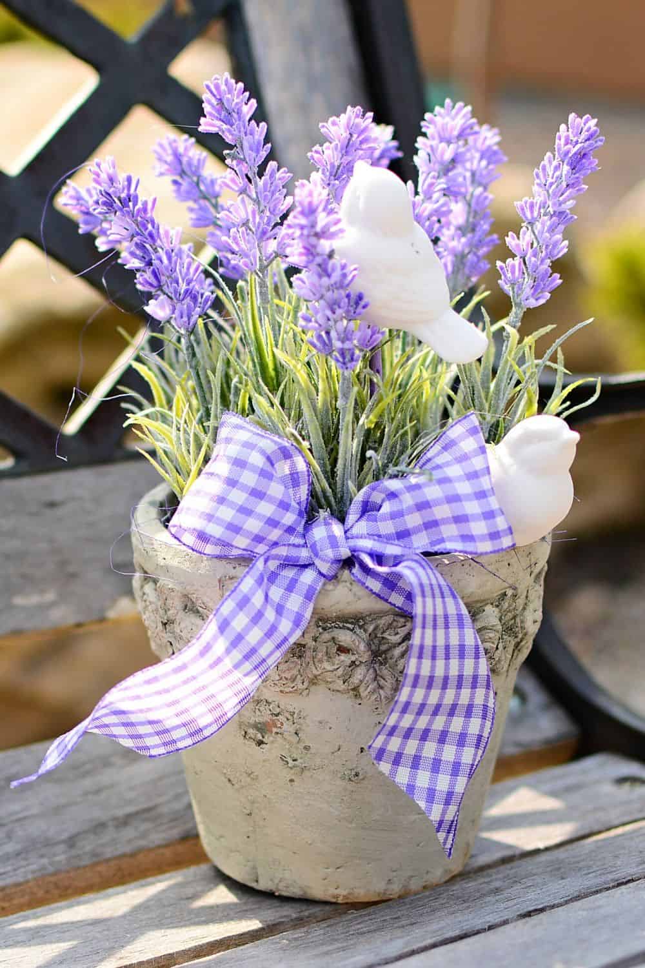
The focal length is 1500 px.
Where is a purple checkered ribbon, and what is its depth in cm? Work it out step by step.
Pixel: (292, 584)
Endpoints: (17, 781), (513, 545)
Size in the image = √((513 − 17)² + (781 − 545)²) = 549 px
Real size ≈ 16.1 cm
Depth = focal length × real size ÷ size in the image = 1500 × 16.1 ÷ 549 = 44.0 cm
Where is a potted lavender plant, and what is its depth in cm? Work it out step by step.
Pixel: (337, 487)
Endpoints: (325, 894), (354, 110)
Size in the image = √((354 − 325)² + (894 − 110)²) = 785 px
Real size ≈ 23.9 cm
Depth = focal length × real size ÷ size in the image = 1500 × 23.9 ÷ 785 = 45.7 cm
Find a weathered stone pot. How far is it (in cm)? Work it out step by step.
Pixel: (327, 724)
Endpoints: (321, 590), (347, 898)
Size in the image = √((347 − 321)² + (898 − 590)²) = 309 px
Real size ≈ 9.7 cm
Depth = focal length × real size ÷ size in the image = 1500 × 9.7 ÷ 309 = 47.1 cm
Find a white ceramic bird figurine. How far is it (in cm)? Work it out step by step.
Pixel: (399, 266)
Endpoints: (351, 177), (453, 361)
Size in the image = √((453 − 351)² + (361 − 177)²) = 210 px
Real size ≈ 6.1 cm
Depth = focal length × real size ÷ size in the image = 1500 × 6.1 ÷ 210 = 43.6 cm
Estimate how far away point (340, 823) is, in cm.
47.7
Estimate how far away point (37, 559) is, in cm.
62.7
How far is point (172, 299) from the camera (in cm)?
46.4
